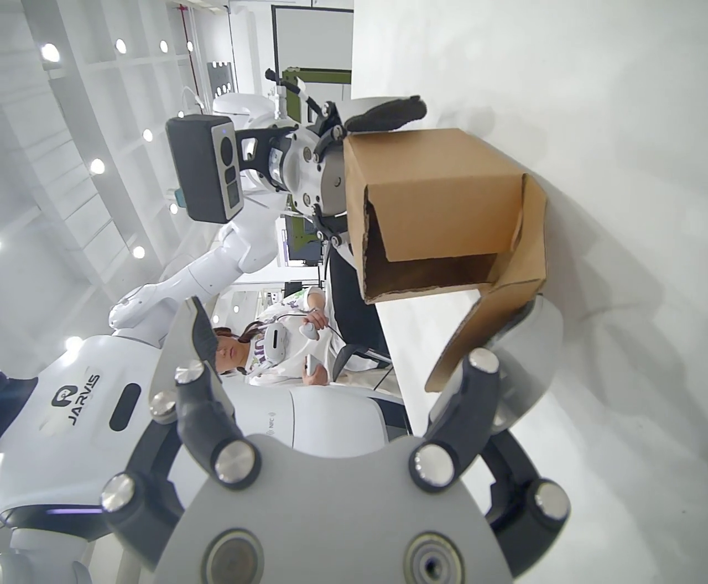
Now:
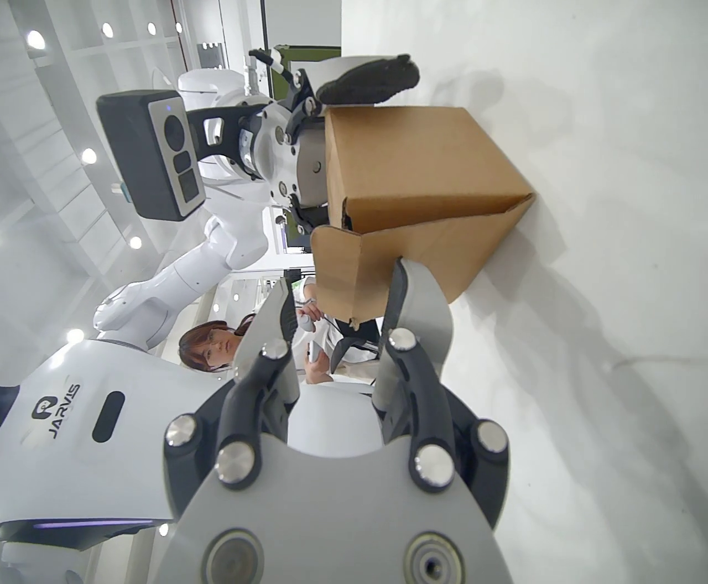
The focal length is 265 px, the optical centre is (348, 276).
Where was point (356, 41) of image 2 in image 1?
[367, 70]
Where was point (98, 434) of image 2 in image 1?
[114, 423]
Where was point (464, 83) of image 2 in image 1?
[464, 114]
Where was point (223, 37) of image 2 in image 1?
[233, 57]
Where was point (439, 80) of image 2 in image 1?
[443, 112]
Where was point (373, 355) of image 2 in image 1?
[374, 364]
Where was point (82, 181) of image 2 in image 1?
[89, 191]
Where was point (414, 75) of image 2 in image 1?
[423, 110]
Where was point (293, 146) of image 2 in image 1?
[319, 164]
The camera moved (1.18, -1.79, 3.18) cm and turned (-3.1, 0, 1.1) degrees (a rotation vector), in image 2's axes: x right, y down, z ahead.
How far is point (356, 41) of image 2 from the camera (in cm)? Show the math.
In image 1: (367, 70)
Lens distortion: too large to triangulate
Depth ≈ 36.7 cm
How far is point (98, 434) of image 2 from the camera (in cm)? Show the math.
In image 1: (114, 423)
Lens distortion: too large to triangulate
Depth ≈ 31.6 cm
